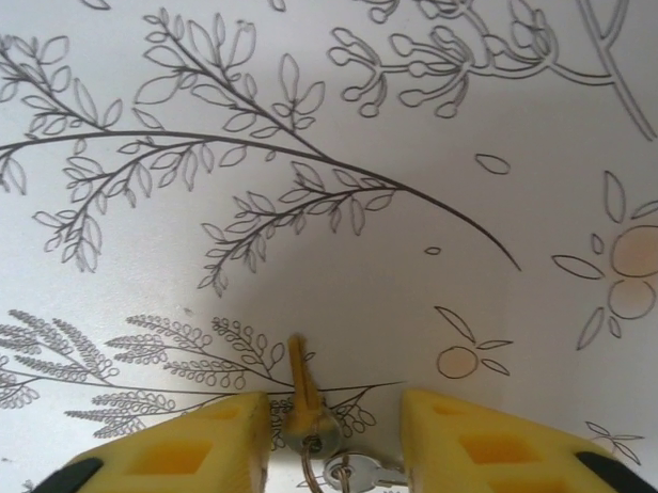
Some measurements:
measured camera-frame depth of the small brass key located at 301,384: 9 cm.
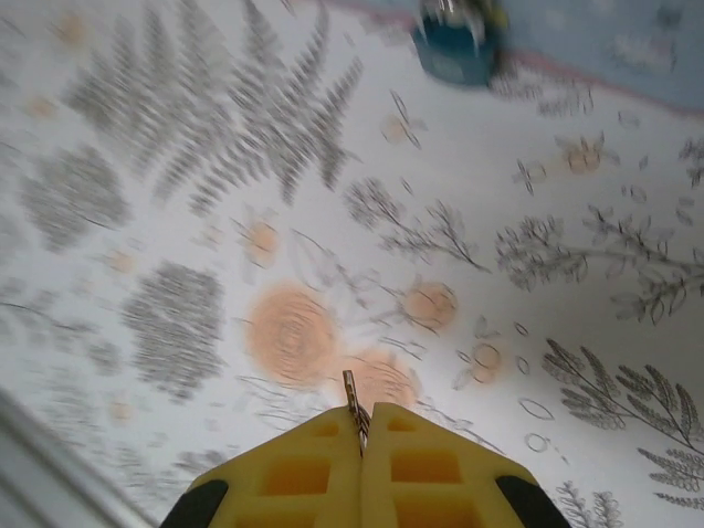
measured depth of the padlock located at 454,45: 12 cm.
